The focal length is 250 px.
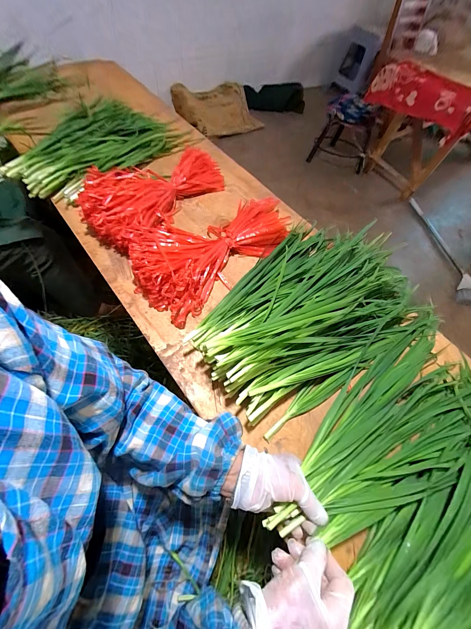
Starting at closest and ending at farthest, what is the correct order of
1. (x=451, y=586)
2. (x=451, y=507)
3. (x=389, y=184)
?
(x=451, y=586) < (x=451, y=507) < (x=389, y=184)

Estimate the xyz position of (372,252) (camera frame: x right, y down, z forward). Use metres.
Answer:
(0.271, -0.123, 0.488)

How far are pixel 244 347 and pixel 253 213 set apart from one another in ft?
1.126

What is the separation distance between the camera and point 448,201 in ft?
5.449

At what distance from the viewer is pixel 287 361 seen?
38.4 centimetres

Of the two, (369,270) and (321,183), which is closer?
(369,270)

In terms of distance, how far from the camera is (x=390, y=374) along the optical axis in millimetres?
409

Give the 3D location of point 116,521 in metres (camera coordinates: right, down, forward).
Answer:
(-0.160, 0.279, 0.332)

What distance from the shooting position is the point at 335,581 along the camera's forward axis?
9.49 inches

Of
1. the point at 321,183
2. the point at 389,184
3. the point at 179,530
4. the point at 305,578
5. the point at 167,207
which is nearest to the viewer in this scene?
the point at 305,578

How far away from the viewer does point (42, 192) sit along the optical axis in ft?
1.707

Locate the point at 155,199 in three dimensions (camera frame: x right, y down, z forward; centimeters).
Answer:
(-16.4, -23.6, 50.8)

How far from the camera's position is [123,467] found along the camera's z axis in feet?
1.194

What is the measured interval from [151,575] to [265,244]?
0.643 m

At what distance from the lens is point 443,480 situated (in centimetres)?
33.5

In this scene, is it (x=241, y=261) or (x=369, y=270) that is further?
(x=241, y=261)

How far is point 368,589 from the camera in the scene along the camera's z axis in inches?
11.18

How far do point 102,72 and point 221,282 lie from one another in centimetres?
75.1

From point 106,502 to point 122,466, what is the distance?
44mm

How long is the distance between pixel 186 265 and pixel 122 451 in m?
0.298

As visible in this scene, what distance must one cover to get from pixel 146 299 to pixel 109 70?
2.397ft

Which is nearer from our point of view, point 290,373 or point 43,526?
point 43,526

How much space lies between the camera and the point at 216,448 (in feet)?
0.932
